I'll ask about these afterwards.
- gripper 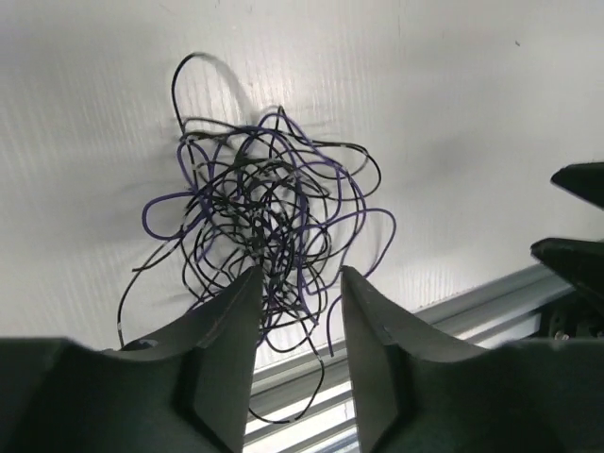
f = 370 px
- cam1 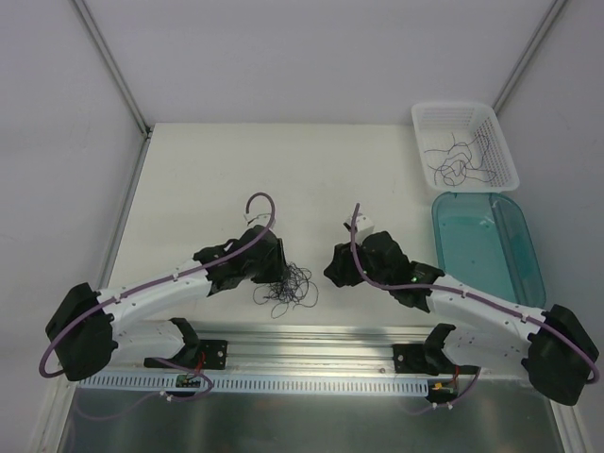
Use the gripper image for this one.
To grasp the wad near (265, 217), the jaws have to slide left.
